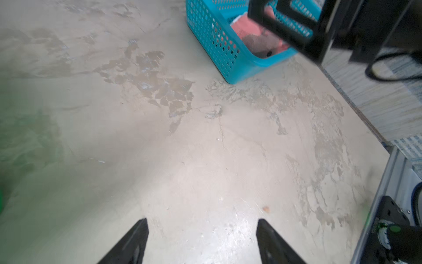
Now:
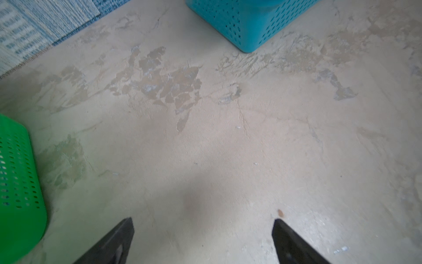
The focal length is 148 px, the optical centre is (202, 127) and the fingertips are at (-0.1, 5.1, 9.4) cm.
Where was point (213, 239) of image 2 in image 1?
[191, 225]
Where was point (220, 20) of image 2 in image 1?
[216, 52]
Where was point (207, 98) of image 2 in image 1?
[196, 110]
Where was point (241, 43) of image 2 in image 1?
[228, 76]
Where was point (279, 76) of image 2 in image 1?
[248, 108]
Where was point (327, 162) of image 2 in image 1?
[269, 173]
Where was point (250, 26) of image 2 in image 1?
[240, 69]
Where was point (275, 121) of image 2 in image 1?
[242, 140]
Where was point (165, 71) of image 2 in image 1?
[162, 75]
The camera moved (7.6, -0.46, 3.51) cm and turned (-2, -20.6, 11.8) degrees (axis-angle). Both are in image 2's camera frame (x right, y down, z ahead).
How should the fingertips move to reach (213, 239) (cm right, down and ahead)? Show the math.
Same point in image 1: (191, 225)
Lens distortion: small
With the camera's turn undone = (191, 225) rotated by (2, 20.6, -11.8) degrees = (266, 218)
Disparity in x = 266 − 213 = 53 px
Pixels from centre = 266 − 202 = 64 px
Depth = (focal length × move right − pixels from centre × move ahead) / disparity = (148 × 7.6 − 64 × 3.51) / 53 = (1124.8 − 224.64) / 53 = 900.16 / 53 = 17.0 cm
Right of the camera ≈ 1.2 cm
Down from the camera ≈ 12.1 cm
From the fingertips = (right, down, depth) − fingertips = (1.2, 12.1, 17.0) − (-0.1, 5.1, 9.4) = (1.3, 7.0, 7.6) cm
Between the fingers? no
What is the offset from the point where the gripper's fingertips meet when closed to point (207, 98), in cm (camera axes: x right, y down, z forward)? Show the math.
Same point in image 1: (196, 110)
Lens distortion: small
With the camera's turn undone = (196, 110) rotated by (2, 20.6, -11.8) degrees = (246, 100)
Disparity in x = 246 − 207 = 39 px
Pixels from centre = 246 − 202 = 44 px
Depth = (focal length × move right − pixels from centre × move ahead) / disparity = (148 × 7.6 − 44 × 3.51) / 39 = (1124.8 − 154.44) / 39 = 970.36 / 39 = 24.9 cm
Right of the camera ≈ 0.8 cm
Down from the camera ≈ -4.5 cm
From the fingertips = (right, down, depth) − fingertips = (0.8, -4.5, 24.9) − (-0.1, 5.1, 9.4) = (0.9, -9.6, 15.5) cm
Between the fingers? no
